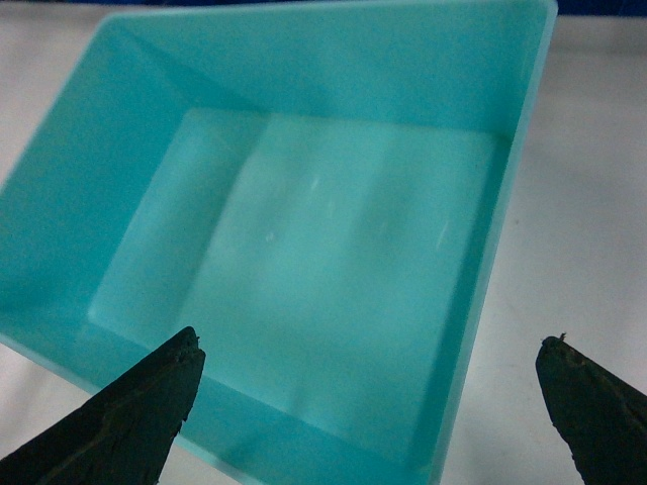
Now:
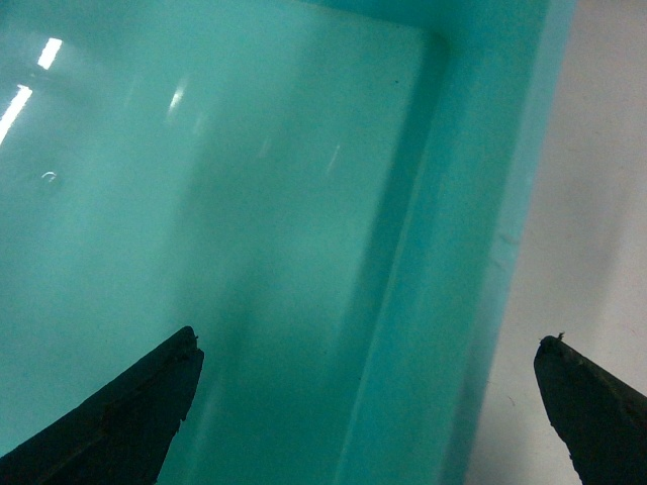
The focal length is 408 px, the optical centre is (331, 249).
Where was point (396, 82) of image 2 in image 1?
[476, 168]
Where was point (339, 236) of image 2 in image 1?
[441, 267]
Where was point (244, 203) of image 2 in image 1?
[380, 249]
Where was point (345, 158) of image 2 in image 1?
[444, 218]
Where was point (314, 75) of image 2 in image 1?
[422, 169]
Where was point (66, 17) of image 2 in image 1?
[278, 153]
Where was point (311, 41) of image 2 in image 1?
[420, 150]
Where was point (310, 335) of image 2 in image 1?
[424, 330]
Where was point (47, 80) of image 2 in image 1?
[267, 188]
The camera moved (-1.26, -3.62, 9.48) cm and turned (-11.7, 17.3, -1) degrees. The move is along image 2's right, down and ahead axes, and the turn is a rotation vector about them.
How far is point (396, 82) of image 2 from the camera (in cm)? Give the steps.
Match in image 1: (476, 168)
Lens distortion: small
Without the rotation = (476, 168) rotated by (11.7, -17.3, 1) degrees = (354, 85)
Parallax in x = 354 - 396 = -42 px
Pixels from centre = 354 - 331 = 23 px
Depth = (focal length * move right - pixels from centre * move ahead) / parallax = (408 * (-1.26) - 23 * 9.48) / (-42) = (-514.08 - 218.04) / (-42) = -732.12 / (-42) = 17.4 cm
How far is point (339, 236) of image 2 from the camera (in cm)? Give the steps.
Match in image 1: (441, 267)
Lens distortion: small
Without the rotation = (441, 267) rotated by (11.7, -17.3, 1) degrees = (316, 184)
Parallax in y = 184 - 236 = -52 px
Pixels from centre = 184 - 249 = -65 px
Depth = (focal length * move down - pixels from centre * move ahead) / parallax = (408 * (-3.62) - (-65) * 9.48) / (-52) = (-1476.96 - (-616.2)) / (-52) = -860.76 / (-52) = 16.6 cm
